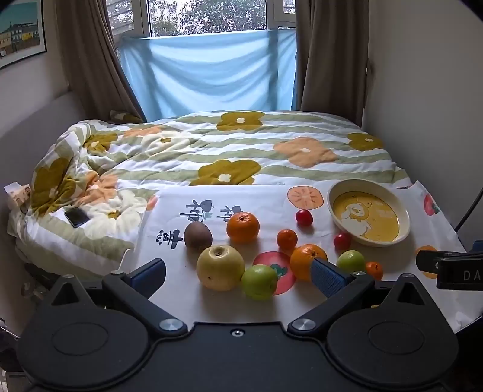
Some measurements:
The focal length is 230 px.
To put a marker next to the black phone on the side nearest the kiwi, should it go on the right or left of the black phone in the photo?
Right

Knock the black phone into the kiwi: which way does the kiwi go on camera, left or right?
Right

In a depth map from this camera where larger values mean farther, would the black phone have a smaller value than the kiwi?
No

